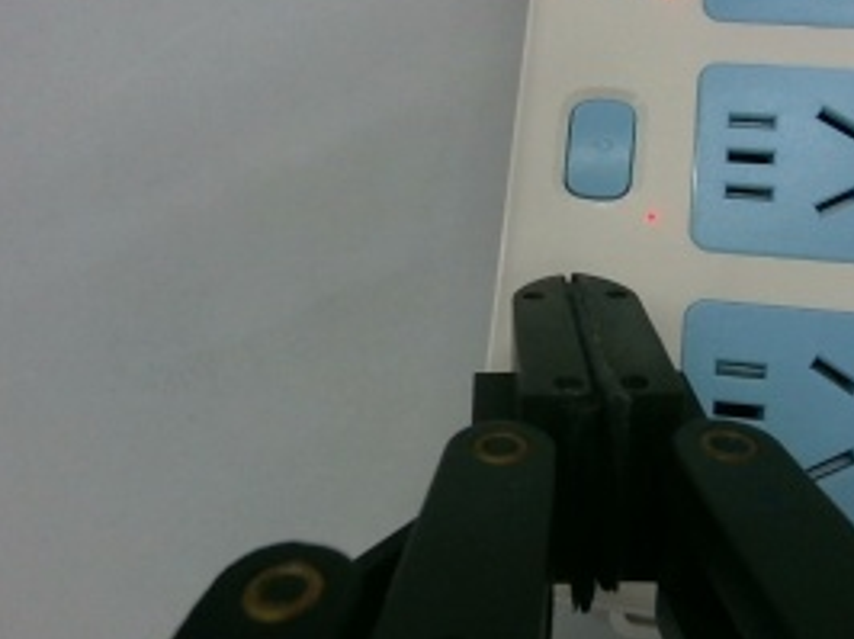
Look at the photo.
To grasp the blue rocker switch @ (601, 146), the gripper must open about 0.011 metres.
